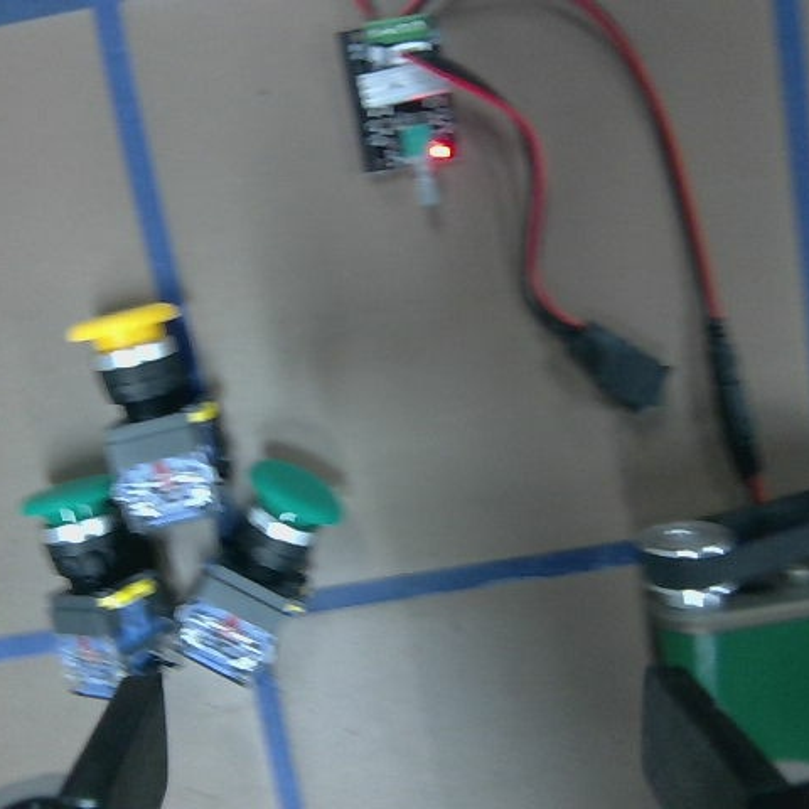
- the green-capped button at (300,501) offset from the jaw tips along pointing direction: 12.0 cm
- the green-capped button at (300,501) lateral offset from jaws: 2.6 cm to the left
